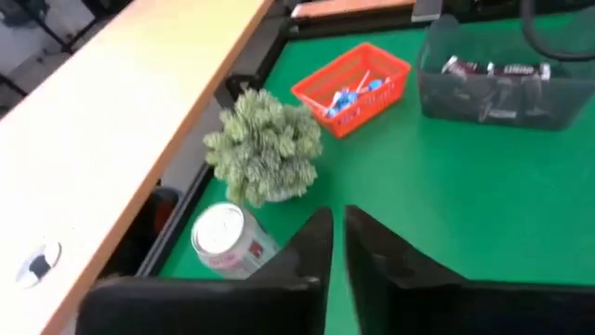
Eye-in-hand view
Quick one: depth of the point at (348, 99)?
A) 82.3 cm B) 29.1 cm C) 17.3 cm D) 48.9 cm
D
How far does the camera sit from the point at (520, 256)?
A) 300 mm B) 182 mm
A
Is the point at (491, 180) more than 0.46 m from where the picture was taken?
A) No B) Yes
A
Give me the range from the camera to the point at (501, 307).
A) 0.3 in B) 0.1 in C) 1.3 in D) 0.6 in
C
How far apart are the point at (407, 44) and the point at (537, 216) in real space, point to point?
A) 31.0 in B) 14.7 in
B
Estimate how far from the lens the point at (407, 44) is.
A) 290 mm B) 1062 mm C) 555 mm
C
